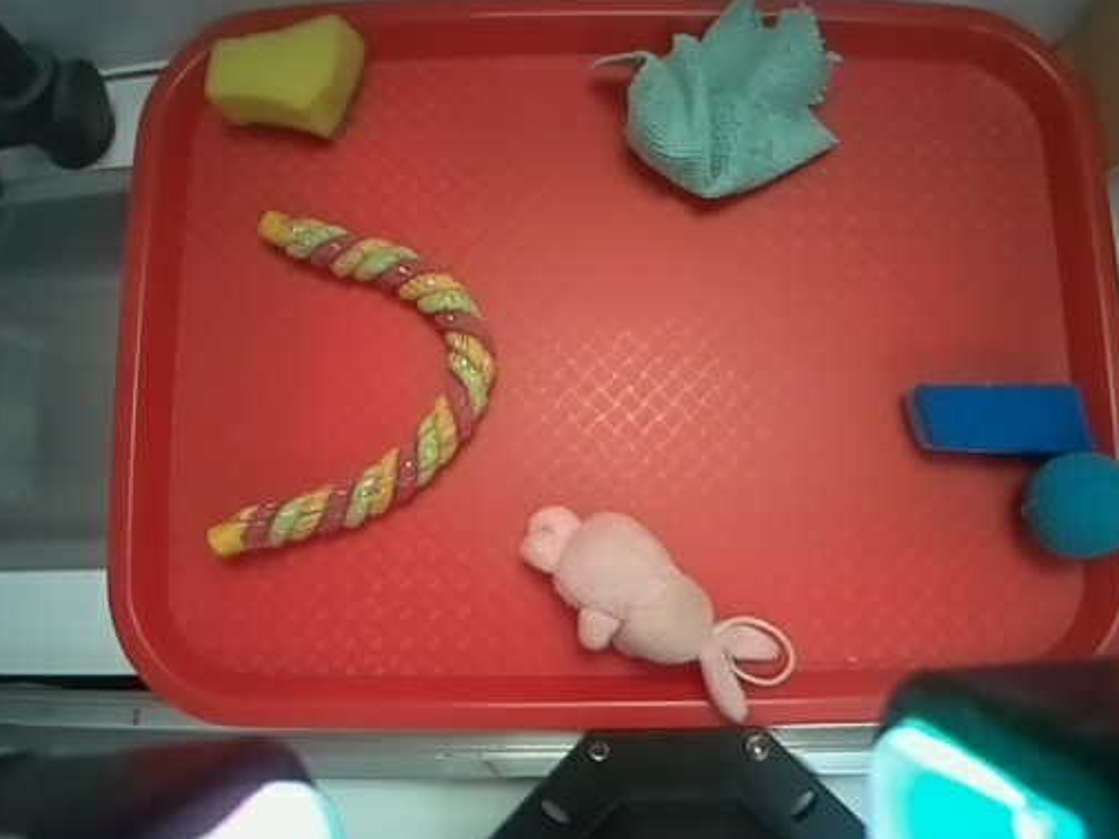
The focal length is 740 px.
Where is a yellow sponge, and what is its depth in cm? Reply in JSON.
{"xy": [289, 74], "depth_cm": 29.0}
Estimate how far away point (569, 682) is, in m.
0.286
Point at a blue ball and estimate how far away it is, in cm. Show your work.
Pixel: (1082, 507)
Edges: (1081, 453), (1081, 560)
Size in the image = 560 - 453 = 107 px
Real size: about 4.2 cm
Distance = focal length * real size / size in the image = 740 * 4.2 / 107 = 29.0 cm
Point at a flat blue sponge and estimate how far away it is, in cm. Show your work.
Pixel: (997, 420)
Edges: (909, 421), (1086, 421)
Size in the image = 1086 - 909 = 177 px
Real size: about 7.4 cm
Distance = focal length * real size / size in the image = 740 * 7.4 / 177 = 30.9 cm
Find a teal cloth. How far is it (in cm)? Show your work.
Pixel: (727, 103)
Edges: (630, 149), (824, 50)
Size in the image = sqrt((824 - 630)^2 + (149 - 50)^2) = 218 px
Real size: about 9.2 cm
Distance = focal length * real size / size in the image = 740 * 9.2 / 218 = 31.2 cm
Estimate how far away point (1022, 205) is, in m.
0.309
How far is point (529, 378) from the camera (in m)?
0.300
